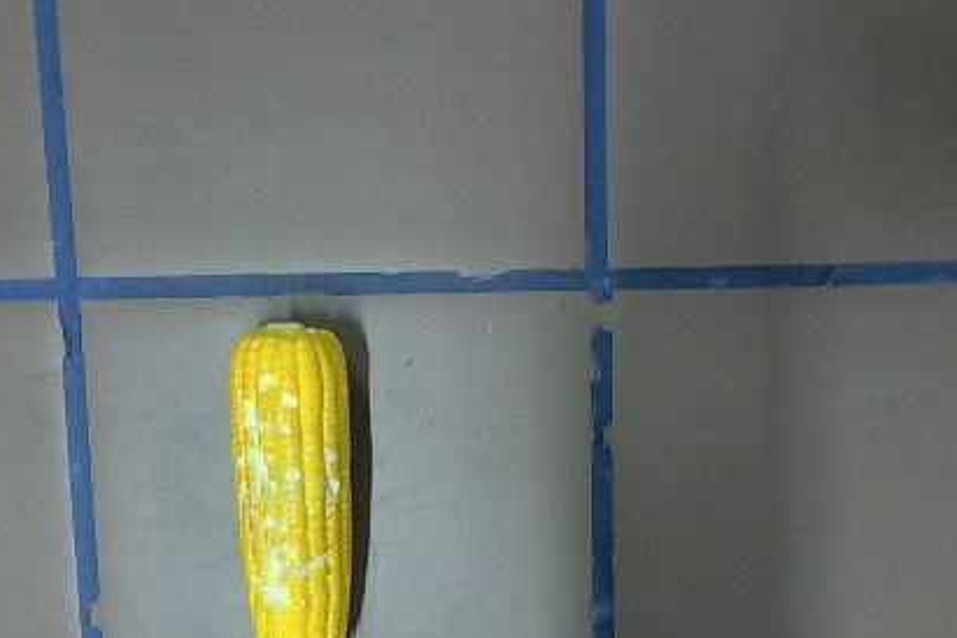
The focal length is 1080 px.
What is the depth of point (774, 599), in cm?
49.7
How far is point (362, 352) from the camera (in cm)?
48.1
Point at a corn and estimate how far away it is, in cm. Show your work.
Pixel: (292, 434)
Edges: (242, 529), (351, 524)
Apparent span = √((351 - 242)² + (529 - 524)²) = 109 px
Physical span ≈ 4.6 cm
Depth = focal length × physical span / apparent span = 1080 × 4.6 / 109 = 45.6 cm
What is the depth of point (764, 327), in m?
0.478
